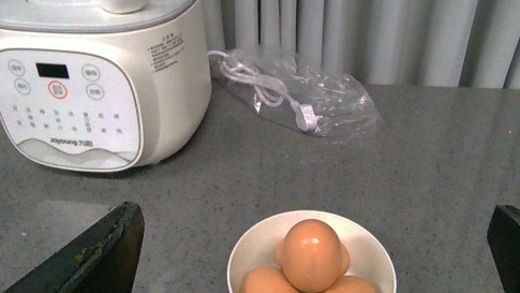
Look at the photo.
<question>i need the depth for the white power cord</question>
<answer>59.6 cm</answer>
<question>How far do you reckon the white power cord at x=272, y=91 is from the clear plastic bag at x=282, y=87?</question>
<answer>1.5 cm</answer>
